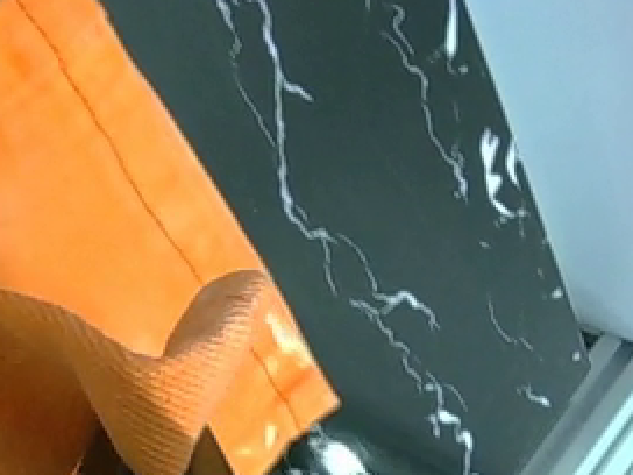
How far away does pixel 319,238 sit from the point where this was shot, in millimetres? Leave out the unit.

256

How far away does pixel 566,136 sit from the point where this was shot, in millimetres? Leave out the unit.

343

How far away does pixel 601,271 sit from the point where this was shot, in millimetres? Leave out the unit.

404

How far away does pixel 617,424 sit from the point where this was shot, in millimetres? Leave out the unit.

424

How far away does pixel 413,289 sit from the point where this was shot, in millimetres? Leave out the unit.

291

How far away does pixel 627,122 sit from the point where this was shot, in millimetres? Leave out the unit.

319

